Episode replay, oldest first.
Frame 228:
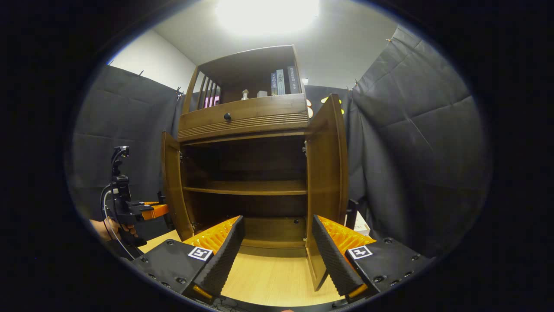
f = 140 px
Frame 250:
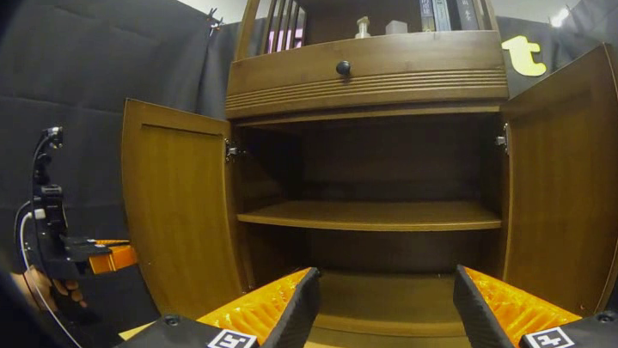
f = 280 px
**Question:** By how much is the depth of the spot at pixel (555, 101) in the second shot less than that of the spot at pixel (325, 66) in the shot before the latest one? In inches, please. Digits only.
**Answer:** 45.6

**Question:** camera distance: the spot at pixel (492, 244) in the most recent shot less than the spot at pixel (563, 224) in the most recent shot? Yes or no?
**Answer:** No

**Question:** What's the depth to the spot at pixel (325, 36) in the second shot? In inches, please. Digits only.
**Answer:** 33.9

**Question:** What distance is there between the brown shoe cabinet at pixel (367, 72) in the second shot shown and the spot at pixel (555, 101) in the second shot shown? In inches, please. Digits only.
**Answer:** 12.5

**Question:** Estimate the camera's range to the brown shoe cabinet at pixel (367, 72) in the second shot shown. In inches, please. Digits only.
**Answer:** 17.4

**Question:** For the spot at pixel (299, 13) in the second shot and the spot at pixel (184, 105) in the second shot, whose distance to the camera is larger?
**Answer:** spot at pixel (184, 105) in the second shot

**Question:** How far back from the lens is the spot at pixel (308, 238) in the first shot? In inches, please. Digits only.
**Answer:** 16.9

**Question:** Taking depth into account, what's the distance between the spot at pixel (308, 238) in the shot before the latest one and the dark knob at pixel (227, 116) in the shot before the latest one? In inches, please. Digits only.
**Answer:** 22.9

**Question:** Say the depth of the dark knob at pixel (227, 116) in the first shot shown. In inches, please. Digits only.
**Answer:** 17.8

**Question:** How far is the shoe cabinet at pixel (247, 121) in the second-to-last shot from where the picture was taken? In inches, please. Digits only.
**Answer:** 18.3

